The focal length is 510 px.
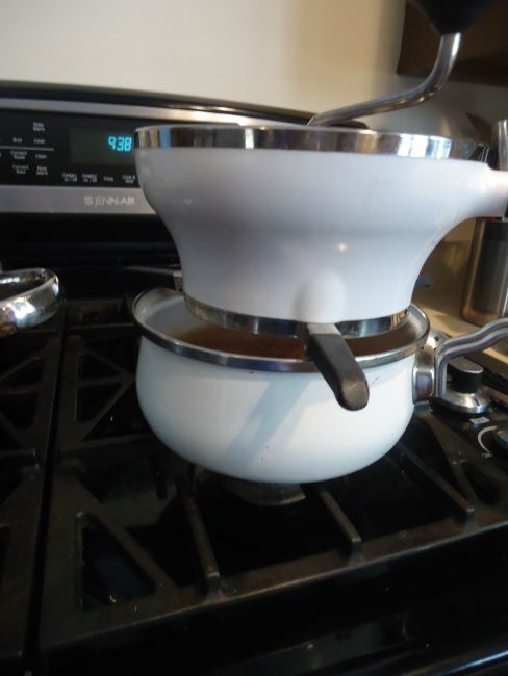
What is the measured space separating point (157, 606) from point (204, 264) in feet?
0.58

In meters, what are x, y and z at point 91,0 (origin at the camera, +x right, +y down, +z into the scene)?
(-0.20, -0.41, 0.63)

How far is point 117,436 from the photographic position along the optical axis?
0.39 meters

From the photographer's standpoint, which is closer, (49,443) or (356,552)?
(356,552)

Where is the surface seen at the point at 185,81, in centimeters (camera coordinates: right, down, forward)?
(-9, -35, 70)

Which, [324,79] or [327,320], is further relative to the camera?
[324,79]

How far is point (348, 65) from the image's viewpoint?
0.76 meters

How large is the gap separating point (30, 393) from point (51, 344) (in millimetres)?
111

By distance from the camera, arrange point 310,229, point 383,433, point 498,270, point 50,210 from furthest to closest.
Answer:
point 498,270 > point 50,210 > point 383,433 > point 310,229

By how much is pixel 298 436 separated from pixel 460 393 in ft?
0.73

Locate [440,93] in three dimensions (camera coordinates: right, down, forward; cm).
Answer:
(30, -39, 82)

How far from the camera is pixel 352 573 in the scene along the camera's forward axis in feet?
0.89

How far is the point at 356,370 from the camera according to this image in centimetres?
23

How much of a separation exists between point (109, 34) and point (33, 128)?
22 cm

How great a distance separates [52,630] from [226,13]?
0.72 m

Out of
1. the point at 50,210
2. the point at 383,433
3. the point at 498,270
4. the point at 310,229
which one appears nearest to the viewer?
the point at 310,229

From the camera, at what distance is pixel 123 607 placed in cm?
24

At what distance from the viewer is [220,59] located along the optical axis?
2.30 feet

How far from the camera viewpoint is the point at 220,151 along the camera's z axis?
0.79 feet

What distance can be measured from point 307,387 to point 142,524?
0.14m

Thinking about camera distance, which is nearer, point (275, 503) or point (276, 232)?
point (276, 232)

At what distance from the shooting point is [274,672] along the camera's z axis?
0.24 meters

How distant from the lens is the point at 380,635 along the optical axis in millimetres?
264
